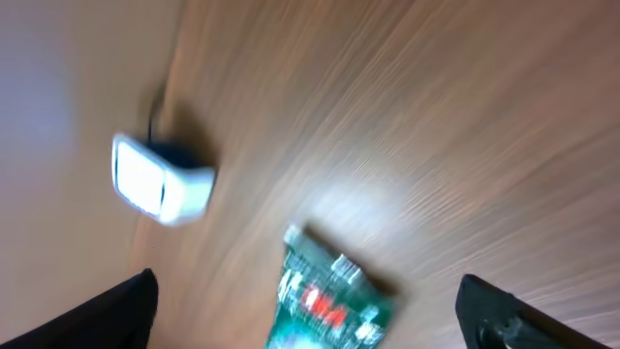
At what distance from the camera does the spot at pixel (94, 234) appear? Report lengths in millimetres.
Its depth is about 623 mm.
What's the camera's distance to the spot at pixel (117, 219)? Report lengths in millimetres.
Roughly 641 mm.
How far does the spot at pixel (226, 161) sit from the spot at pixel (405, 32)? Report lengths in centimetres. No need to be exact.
That's roughly 27 cm.
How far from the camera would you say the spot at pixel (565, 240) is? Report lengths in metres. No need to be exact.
Depth: 0.21 m.
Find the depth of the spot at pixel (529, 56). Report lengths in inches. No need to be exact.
Depth: 8 in.
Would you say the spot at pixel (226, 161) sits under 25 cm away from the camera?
No
